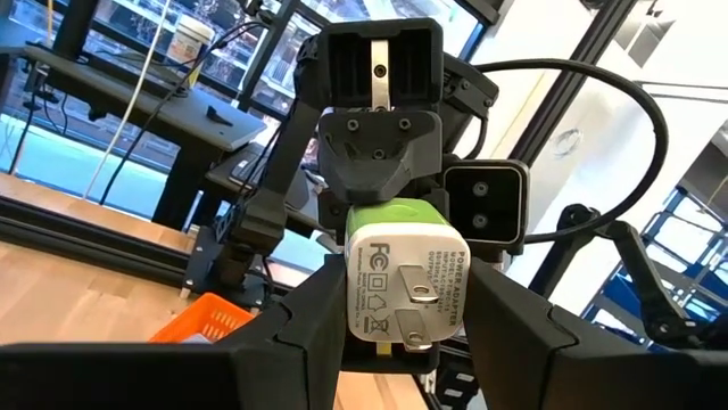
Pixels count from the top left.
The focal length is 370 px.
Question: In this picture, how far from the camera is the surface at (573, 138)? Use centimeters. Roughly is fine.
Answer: ~314 cm

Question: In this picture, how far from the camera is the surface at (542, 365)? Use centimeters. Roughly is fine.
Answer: ~6 cm

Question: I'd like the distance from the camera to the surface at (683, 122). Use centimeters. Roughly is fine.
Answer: ~294 cm

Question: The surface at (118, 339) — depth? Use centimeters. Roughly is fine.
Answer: ~42 cm

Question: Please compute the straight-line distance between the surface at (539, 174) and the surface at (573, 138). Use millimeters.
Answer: ~407 mm

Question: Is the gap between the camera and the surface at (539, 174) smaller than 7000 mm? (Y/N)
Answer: Y

